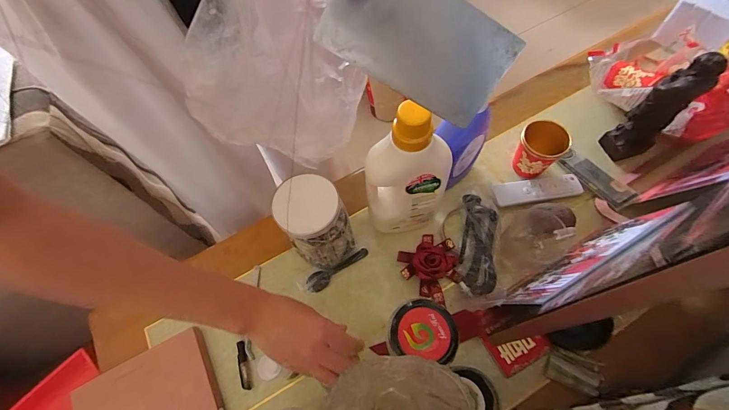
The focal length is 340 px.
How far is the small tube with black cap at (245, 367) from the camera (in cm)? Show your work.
Opposite edges: (243, 338), (246, 390)
Real span parallel to the image plane ≈ 7.2 cm
Span in the image = √((246 − 243)² + (390 − 338)²) = 52 px
Distance from the camera = focal length × real span / span in the image = 340 × 7.2 / 52 = 47.1 cm
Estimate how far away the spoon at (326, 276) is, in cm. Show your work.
Opposite edges: (306, 289), (365, 248)
Real span parallel to the image plane ≈ 11.0 cm
Span in the image = √((365 − 306)² + (289 − 248)²) = 72 px
Distance from the camera = focal length × real span / span in the image = 340 × 11.0 / 72 = 51.9 cm
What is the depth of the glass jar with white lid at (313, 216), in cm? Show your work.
Opposite edges: (291, 177), (336, 266)
Real span parallel to the image plane ≈ 13.9 cm
Span in the image = √((336 − 291)² + (266 − 177)²) = 100 px
Distance from the camera = focal length × real span / span in the image = 340 × 13.9 / 100 = 47.3 cm
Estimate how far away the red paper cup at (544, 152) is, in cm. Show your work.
Opposite edges: (513, 170), (564, 127)
Real span parallel to the image plane ≈ 10.5 cm
Span in the image = √((564 − 513)² + (170 − 127)²) = 67 px
Distance from the camera = focal length × real span / span in the image = 340 × 10.5 / 67 = 53.3 cm
